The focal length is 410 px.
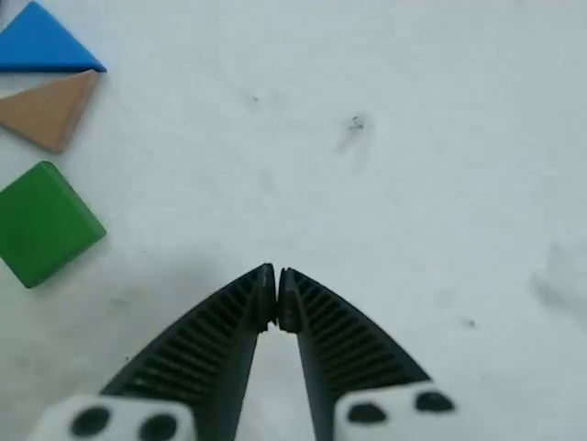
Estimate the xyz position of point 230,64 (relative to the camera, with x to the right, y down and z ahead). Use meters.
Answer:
(-0.031, -0.064, 0.171)

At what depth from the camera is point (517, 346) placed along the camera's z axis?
179mm

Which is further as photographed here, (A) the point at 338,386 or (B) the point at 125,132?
(B) the point at 125,132

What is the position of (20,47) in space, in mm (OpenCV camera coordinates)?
(-110, -67, 159)

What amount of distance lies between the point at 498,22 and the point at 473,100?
0.114 ft

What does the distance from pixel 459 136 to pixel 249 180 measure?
0.297ft

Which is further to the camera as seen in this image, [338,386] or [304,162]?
[304,162]

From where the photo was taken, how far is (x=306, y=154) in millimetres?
173

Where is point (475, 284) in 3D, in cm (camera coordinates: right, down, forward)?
(7.3, 2.7, 17.7)

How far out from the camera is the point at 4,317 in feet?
0.55

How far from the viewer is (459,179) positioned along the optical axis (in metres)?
0.18

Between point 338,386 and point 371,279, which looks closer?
point 338,386

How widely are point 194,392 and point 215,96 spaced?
12.4cm

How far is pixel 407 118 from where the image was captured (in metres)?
0.17

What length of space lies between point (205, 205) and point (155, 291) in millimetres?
41

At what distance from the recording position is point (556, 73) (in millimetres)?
177

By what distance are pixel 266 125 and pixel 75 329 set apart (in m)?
0.11

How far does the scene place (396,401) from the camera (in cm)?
7.6

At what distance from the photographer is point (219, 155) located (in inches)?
6.73

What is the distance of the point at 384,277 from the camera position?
17.5 centimetres

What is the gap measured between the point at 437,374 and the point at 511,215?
0.07m
